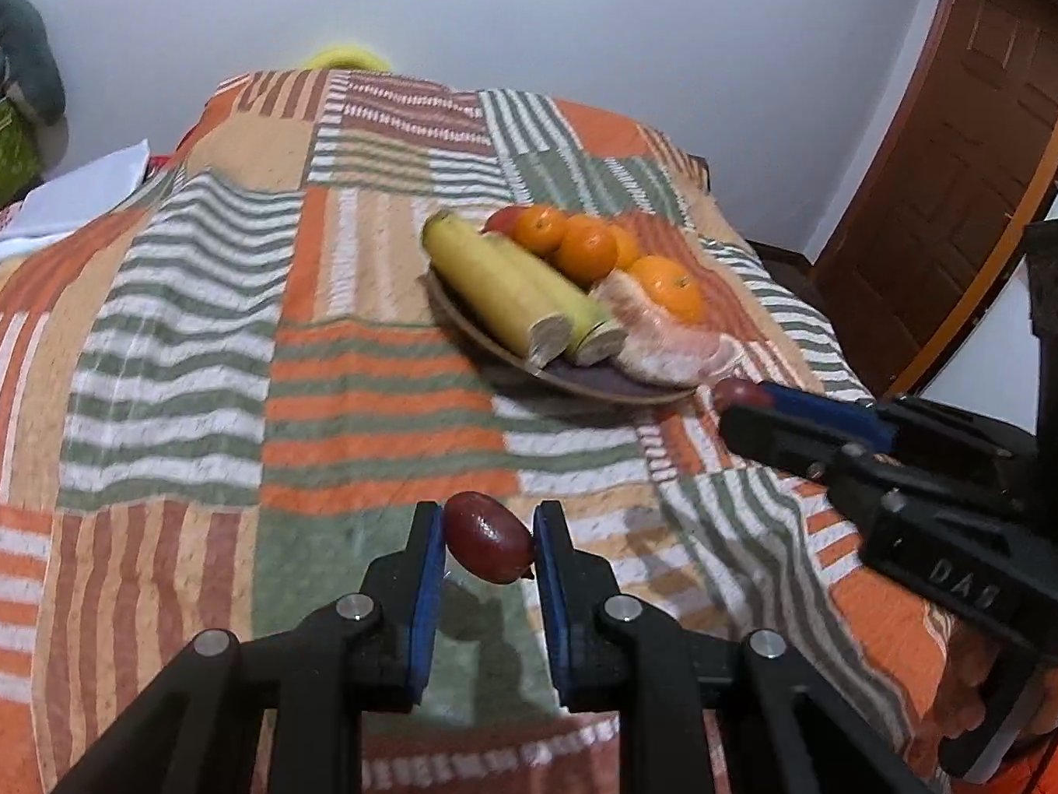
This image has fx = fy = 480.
The reddish fruit seen at x=484, y=534 narrower than 3 centimeters? Answer: yes
With respect to the reddish fruit seen at x=484, y=534, where is the plate seen at x=562, y=380 in depth from the camera: closer or farther? Answer: farther
If someone slid the reddish fruit seen at x=484, y=534 over to the plate seen at x=562, y=380, would it travel up or down in the frame? Answer: up
